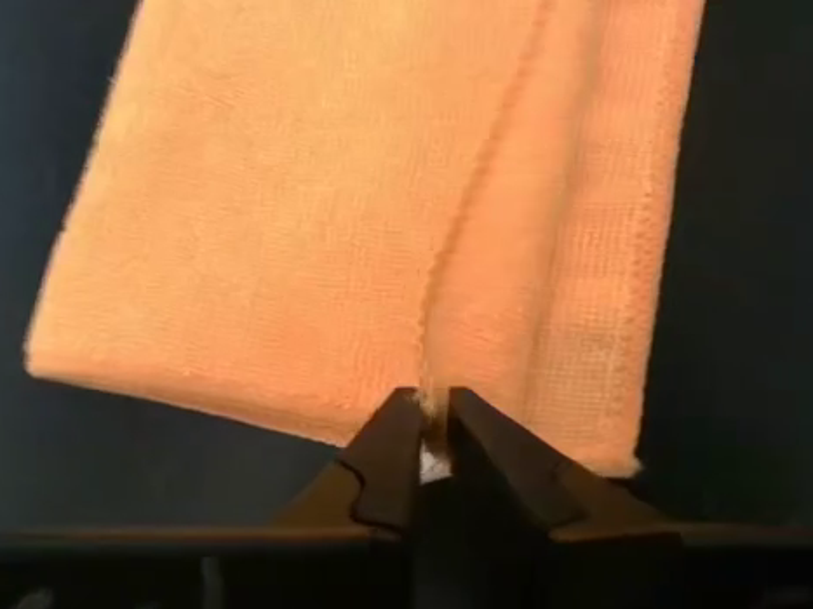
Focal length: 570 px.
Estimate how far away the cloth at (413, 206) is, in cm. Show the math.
True size ≈ 16.2 cm
Edges: (90, 161), (662, 242)
Apparent size = √((662 − 90)² + (242 − 161)²) = 578 px
Distance from the camera = focal length × true size / apparent size = 570 × 16.2 / 578 = 16.0 cm
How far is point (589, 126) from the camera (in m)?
0.14
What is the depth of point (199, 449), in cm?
14.9
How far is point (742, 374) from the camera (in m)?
0.13
